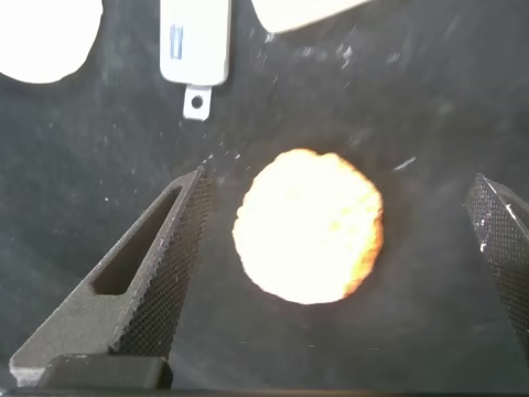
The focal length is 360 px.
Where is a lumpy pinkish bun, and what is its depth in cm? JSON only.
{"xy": [309, 225], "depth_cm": 17.0}
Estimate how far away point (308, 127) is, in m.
0.200
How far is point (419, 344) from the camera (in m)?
0.214
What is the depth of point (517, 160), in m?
0.181
